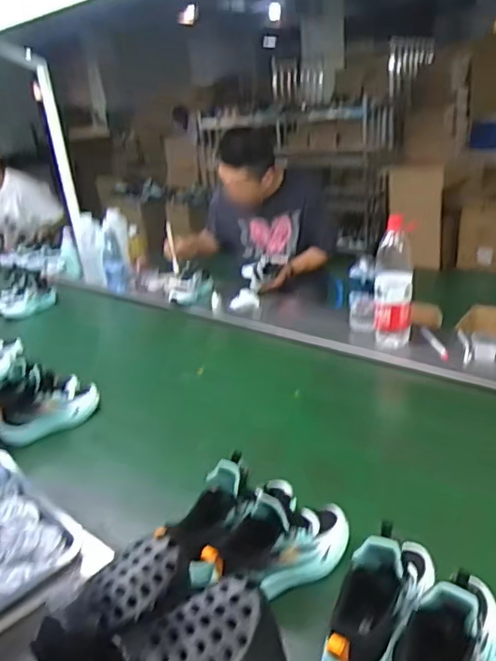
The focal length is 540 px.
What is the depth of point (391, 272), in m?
1.279
